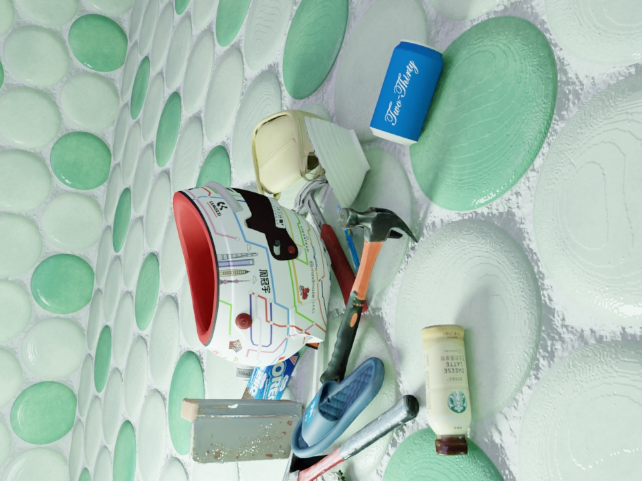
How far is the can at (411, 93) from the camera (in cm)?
93.8
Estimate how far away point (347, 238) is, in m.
1.019
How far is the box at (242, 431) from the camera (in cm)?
109.0
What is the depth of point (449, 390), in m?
0.765
